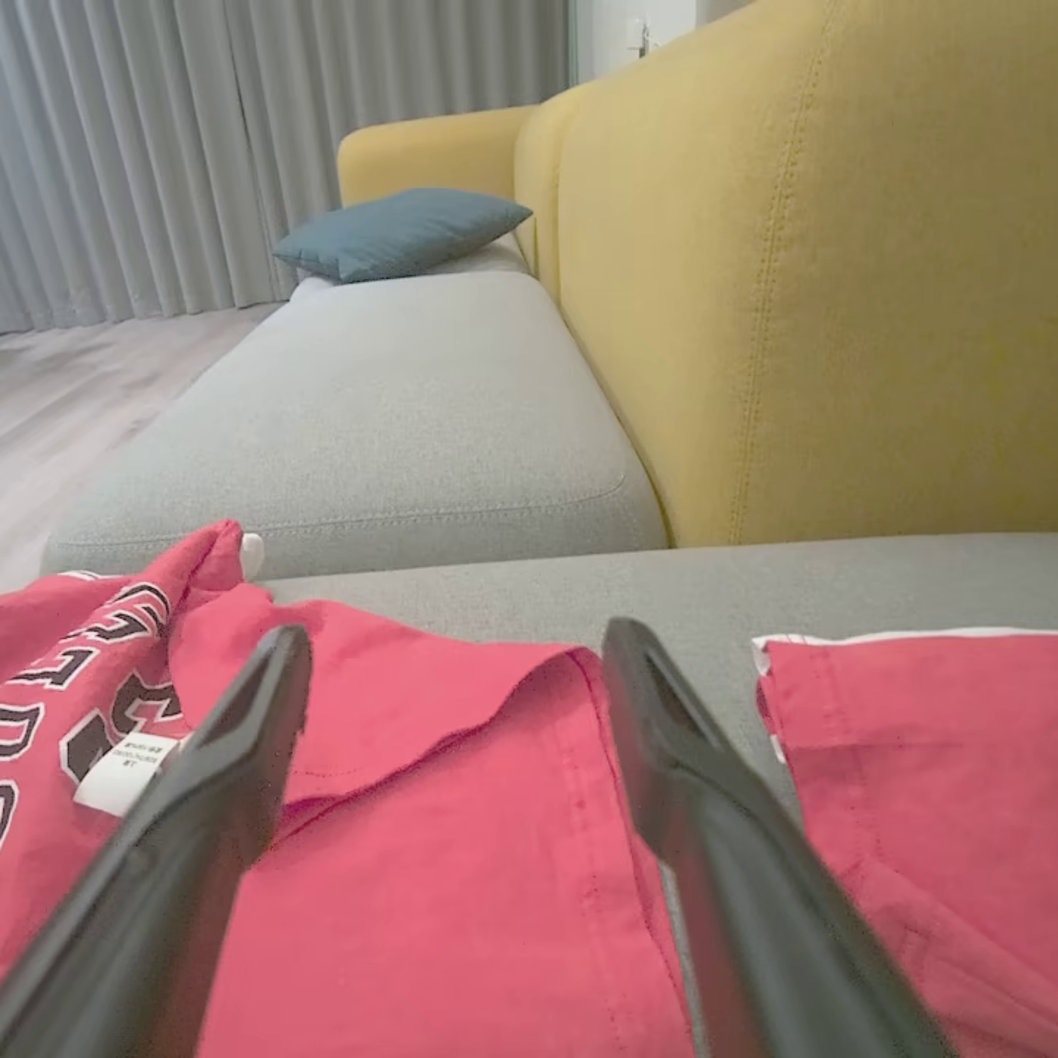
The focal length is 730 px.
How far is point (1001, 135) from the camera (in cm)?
38.9
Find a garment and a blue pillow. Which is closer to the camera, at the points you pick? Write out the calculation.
Garment: at (448, 920), depth ≈ 21.8 cm
Blue pillow: at (403, 232), depth ≈ 154.1 cm
Comparison: 21.8 < 154.1
Closer to the camera: garment
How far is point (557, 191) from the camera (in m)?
1.390
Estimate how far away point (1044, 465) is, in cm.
48.7
